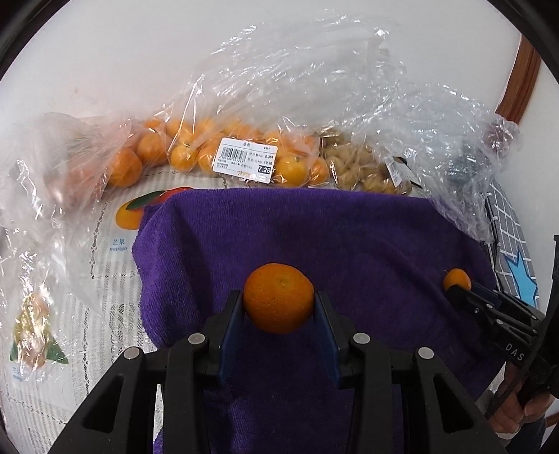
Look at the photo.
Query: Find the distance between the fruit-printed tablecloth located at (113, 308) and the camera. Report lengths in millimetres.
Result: 117 millimetres.
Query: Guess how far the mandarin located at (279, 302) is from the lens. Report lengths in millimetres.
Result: 107 millimetres.
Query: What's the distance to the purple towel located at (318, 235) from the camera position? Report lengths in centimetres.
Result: 18.3 centimetres.
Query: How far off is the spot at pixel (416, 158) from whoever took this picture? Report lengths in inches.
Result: 8.6 inches.
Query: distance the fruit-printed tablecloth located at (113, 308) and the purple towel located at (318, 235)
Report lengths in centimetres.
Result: 17.2 centimetres.
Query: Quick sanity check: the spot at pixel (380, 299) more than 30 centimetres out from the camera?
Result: No.
